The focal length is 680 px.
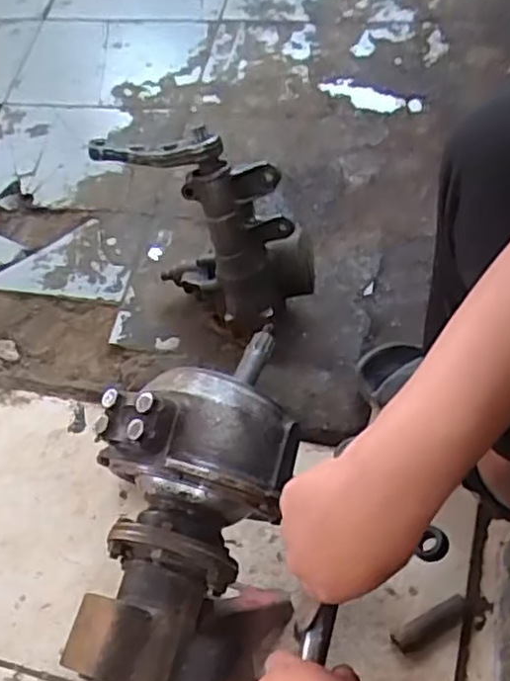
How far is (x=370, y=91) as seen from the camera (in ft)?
3.868

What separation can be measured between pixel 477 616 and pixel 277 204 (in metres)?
0.687

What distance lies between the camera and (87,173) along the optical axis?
4.163 feet

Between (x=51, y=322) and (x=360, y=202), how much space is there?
53.7cm

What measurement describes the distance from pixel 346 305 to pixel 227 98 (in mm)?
460

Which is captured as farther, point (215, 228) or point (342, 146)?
point (342, 146)

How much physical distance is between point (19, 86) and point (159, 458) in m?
1.033

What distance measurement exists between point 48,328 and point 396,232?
58.3 cm

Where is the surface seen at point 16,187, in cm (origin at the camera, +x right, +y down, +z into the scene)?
(-44.3, -28.1, 128.3)

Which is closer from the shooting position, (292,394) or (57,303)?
(292,394)

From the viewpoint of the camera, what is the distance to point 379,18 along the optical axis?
3.901 feet

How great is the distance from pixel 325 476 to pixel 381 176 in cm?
77.4

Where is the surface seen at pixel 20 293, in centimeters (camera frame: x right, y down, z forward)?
(-40.4, -8.0, 117.0)

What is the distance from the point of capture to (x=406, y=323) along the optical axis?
1.042 meters

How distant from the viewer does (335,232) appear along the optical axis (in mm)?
1106

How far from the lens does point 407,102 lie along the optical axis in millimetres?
1153

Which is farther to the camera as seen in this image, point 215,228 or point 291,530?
point 215,228

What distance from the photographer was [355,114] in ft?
3.851

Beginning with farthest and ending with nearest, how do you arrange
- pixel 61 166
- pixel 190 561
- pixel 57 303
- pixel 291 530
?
pixel 61 166 → pixel 57 303 → pixel 190 561 → pixel 291 530

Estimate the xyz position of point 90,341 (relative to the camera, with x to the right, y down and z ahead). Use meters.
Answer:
(-0.268, 0.002, 1.108)

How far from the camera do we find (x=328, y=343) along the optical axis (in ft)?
3.421

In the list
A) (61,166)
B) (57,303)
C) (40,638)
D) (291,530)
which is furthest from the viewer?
(61,166)

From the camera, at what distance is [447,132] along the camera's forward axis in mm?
1160
